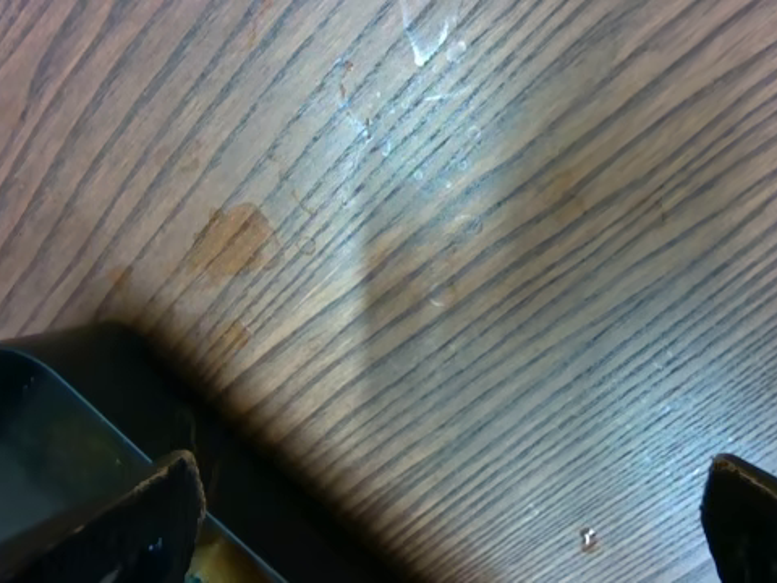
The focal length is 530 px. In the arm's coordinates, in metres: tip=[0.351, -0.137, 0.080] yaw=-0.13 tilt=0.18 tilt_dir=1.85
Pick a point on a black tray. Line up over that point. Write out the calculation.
Black tray: at (0, 423)
Spot straight below the gripper: (470, 325)
Error right in the image ≈ -0.185 m
Error up in the image ≈ -0.046 m
Image right, in the arm's axes = (cos(yaw), sin(yaw)) = (cos(-0.13), sin(-0.13)) = (0.992, -0.130)
Image up, in the arm's axes = (-sin(yaw), cos(yaw)) = (0.130, 0.992)
Move = error right × image right + error up × image up = -0.185 × (0.992, -0.130) + (-0.046) × (0.130, 0.992) = (-0.190, -0.022) m
Goal = tip + move = (0.351, -0.137) + (-0.190, -0.022) = (0.161, -0.159) m
Distance to move = √((-0.190)² + (-0.022)²) = 0.191 m
Already lined up (within 0.02 m)? 0.191 ≥ 0.02, so no
